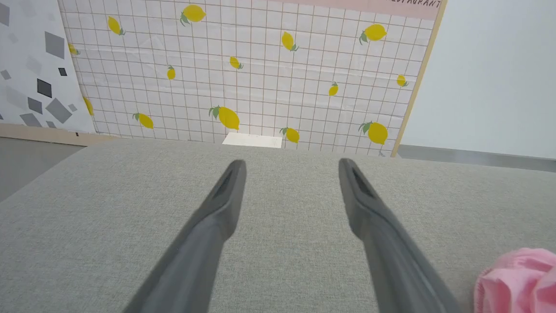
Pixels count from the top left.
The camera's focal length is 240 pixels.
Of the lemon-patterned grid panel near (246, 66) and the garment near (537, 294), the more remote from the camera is the lemon-patterned grid panel.
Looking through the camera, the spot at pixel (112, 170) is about 34.6 cm away.
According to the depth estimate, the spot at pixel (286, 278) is 21.6 cm from the camera.
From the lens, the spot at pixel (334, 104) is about 87.1 cm away.
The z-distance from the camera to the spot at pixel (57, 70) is 85.3 cm.
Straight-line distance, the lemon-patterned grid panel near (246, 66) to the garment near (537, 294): 83.8 cm.
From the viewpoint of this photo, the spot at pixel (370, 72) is 80.5 cm away.
